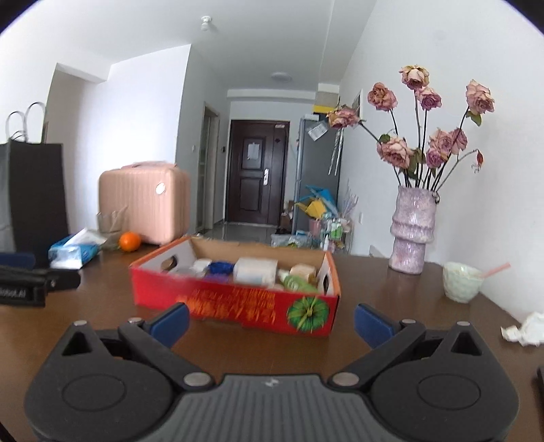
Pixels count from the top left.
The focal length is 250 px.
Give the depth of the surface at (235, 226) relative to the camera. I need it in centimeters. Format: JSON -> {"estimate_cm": 472}
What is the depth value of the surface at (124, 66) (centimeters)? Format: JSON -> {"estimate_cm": 234}
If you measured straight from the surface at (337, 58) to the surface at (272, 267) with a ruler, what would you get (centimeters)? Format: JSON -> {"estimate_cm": 305}
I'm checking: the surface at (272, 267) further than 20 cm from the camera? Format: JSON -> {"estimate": true}
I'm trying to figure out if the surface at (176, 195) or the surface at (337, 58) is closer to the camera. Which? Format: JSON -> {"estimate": "surface at (176, 195)"}
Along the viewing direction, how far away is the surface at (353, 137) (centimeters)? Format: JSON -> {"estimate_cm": 228}
